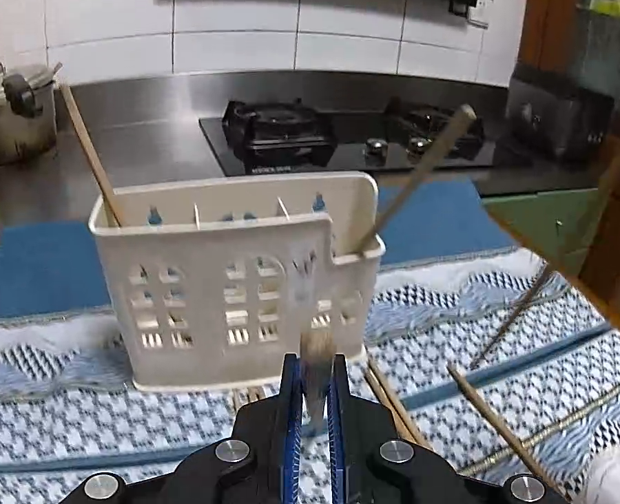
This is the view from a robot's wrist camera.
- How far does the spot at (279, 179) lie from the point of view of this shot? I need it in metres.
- The spot at (279, 179) has a depth from the camera of 0.303 m.
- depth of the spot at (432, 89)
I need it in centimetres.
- The distance between the lens and the spot at (432, 89) is 123.9 cm.
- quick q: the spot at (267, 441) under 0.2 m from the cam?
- Yep.
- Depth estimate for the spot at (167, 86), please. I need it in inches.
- From the lens, the spot at (167, 86) is about 38.3 in away.
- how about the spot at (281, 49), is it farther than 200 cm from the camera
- Nope.
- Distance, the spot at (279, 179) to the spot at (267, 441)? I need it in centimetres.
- Going straight from the spot at (279, 179) to the spot at (267, 441) covers 24.1 cm.
